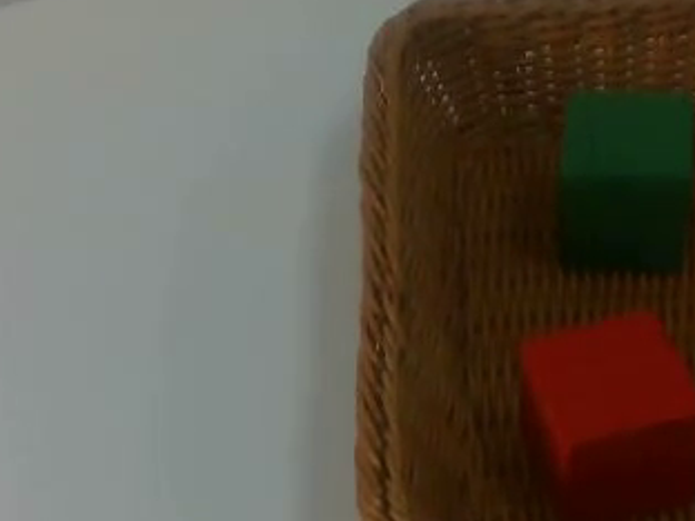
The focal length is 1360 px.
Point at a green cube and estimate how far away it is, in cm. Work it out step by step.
Location: (624, 170)
Opposite edges: (625, 92), (625, 268)
Size in the image = 268 - 92 = 176 px
Actual size ≈ 6.8 cm
Distance = focal length × actual size / size in the image = 1360 × 6.8 / 176 = 52.5 cm
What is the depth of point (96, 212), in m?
0.613
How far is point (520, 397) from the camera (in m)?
0.510
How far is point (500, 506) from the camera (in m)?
0.482
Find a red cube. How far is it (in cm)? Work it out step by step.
Location: (615, 406)
Opposite edges: (595, 326), (639, 515)
Size in the image = √((639 - 595)² + (515 - 326)²) = 194 px
Actual size ≈ 6.6 cm
Distance = focal length × actual size / size in the image = 1360 × 6.6 / 194 = 46.3 cm
